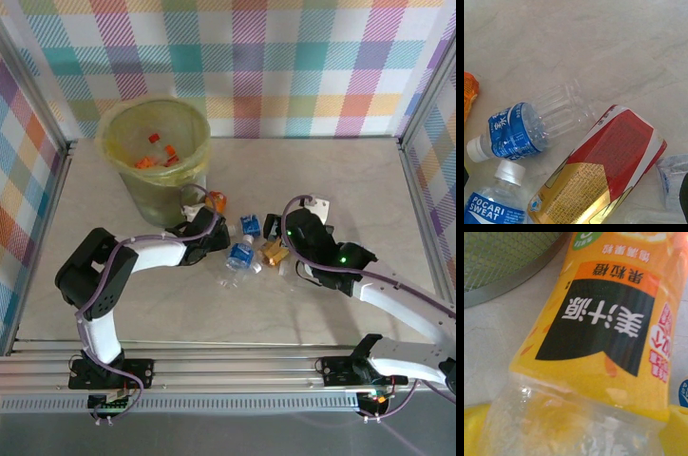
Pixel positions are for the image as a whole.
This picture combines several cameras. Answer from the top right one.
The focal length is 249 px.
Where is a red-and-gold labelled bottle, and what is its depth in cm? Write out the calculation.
Pixel: (598, 178)
Opposite edges: (568, 156), (621, 201)
Size in pixels = √((621 - 568)² + (201 - 156)²) = 70 px
Physical size ≈ 6.2 cm
Depth = focal length × physical size / size in pixels = 249 × 6.2 / 70 = 22.1 cm
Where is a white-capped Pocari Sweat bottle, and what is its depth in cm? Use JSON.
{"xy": [490, 219], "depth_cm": 23.7}
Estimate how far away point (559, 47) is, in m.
0.39
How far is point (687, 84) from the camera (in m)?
0.30
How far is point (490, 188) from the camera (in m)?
0.26
